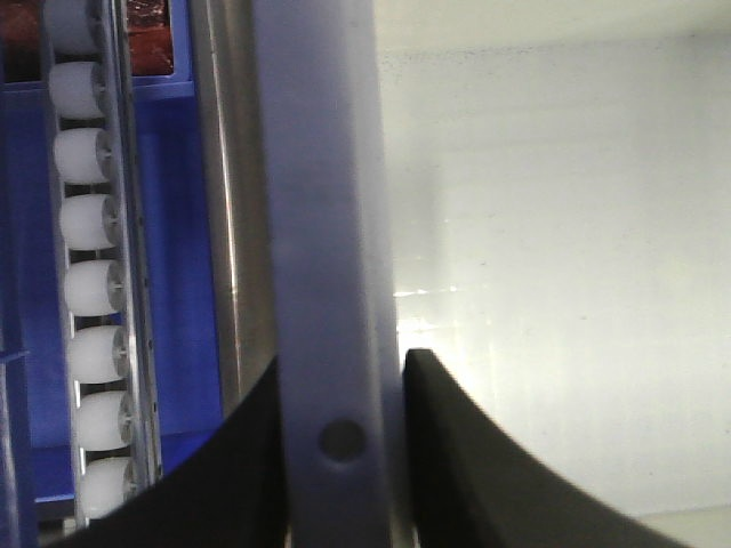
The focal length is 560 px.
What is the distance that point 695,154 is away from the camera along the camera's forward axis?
1.007 ft

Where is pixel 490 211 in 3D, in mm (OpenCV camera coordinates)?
(73, -20, 299)

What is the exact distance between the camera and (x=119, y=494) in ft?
0.974

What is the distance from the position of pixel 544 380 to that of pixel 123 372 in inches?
8.86

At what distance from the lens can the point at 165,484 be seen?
7.2 cm

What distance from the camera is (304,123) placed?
80 millimetres

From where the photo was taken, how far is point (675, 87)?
0.307 meters

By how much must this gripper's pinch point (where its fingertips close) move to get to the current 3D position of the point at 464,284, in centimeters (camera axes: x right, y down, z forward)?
(6.0, -1.2, 18.1)

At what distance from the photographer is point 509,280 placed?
0.298 metres

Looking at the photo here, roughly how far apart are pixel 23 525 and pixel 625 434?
0.978 ft

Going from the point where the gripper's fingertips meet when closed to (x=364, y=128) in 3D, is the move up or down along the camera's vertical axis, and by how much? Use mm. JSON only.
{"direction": "up", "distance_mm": 48}

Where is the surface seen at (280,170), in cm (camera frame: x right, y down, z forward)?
(-1.0, -1.1, 8.0)

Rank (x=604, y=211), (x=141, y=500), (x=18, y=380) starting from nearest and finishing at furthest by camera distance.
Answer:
(x=141, y=500), (x=18, y=380), (x=604, y=211)

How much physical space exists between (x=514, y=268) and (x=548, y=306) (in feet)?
0.087

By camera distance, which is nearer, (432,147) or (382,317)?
(382,317)

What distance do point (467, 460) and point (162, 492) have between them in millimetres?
40

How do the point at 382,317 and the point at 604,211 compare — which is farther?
the point at 604,211

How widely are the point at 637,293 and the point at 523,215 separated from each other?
0.073 m

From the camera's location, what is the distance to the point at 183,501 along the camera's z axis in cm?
6.7

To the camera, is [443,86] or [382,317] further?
[443,86]

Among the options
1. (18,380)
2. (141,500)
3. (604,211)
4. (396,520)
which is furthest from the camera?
(604,211)

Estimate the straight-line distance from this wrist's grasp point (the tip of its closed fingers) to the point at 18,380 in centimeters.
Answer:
20.0

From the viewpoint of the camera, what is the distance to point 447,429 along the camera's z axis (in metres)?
0.086

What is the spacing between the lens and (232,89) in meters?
0.210

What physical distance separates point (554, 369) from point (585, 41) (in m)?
0.178

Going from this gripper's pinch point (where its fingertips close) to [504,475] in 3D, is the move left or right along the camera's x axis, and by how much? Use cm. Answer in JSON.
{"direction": "right", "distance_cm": 2.0}

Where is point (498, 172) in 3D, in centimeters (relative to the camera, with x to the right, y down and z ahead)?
(7.7, -4.1, 29.9)
